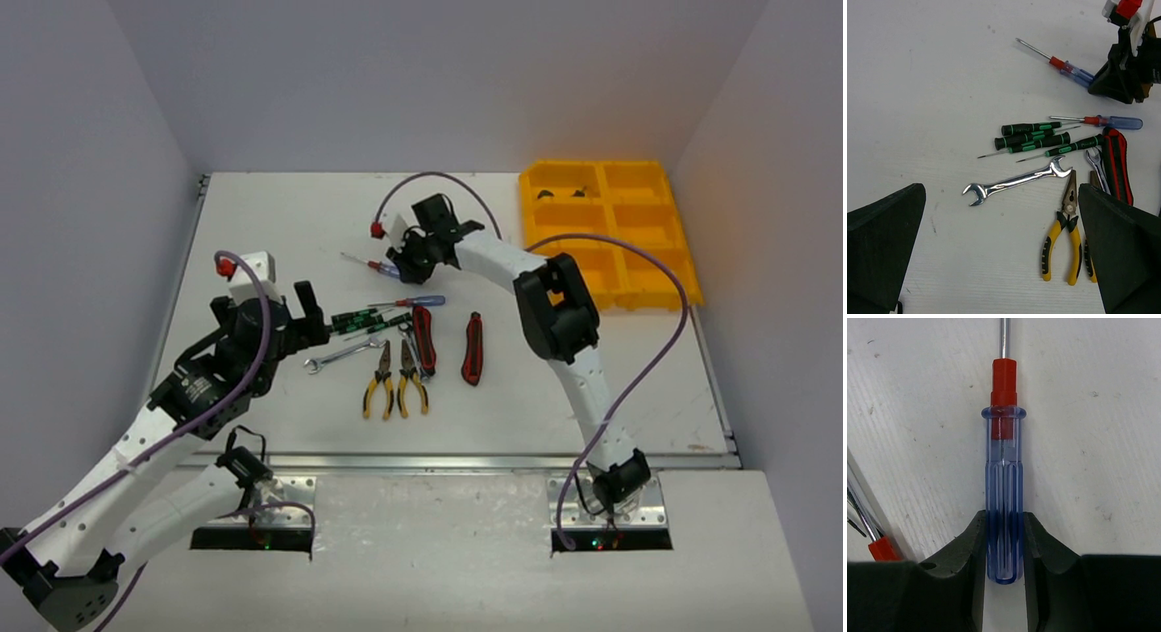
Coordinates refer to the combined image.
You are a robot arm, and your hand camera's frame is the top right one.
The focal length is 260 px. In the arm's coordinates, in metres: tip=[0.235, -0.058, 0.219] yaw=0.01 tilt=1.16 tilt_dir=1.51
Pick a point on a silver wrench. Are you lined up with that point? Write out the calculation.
Silver wrench: pixel (1016, 181)
Spot straight below the gripper: (981, 213)
Offset right in the picture ≈ 0.049 m
Offset up in the picture ≈ 0.047 m
Picture right, in the arm's axes = (cos(yaw), sin(yaw)) = (cos(0.01), sin(0.01)) = (1.000, 0.010)
Picture up, in the arm's axes = (-sin(yaw), cos(yaw)) = (-0.010, 1.000)
Move = offset right × picture right + offset up × picture up = 0.049 × (1.000, 0.010) + 0.047 × (-0.010, 1.000) = (0.049, 0.047) m
Target = tip + move = (0.235, -0.058) + (0.049, 0.047) = (0.284, -0.011) m
Length of the move = √(0.049² + 0.047²) = 0.068 m
Lined up (within 0.02 m)? 0.068 ≥ 0.02, so no
